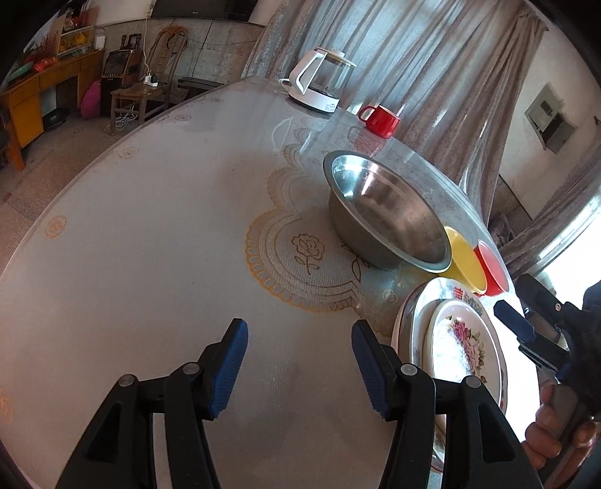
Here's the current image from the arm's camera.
- depth of the spot at (496, 283)
- 26.7 cm
- Which is closest to the camera between the spot at (465, 132) and the spot at (425, 249)?
- The spot at (425, 249)
- Quick one: the spot at (348, 190) nearer the lens than the spot at (201, 95)? (yes/no)
- Yes
- Is the spot at (474, 217) or is the spot at (178, 151) the farther one from the camera?
- The spot at (474, 217)
- what is distance between the spot at (348, 190) and the spot at (425, 249)
- 11.4 cm
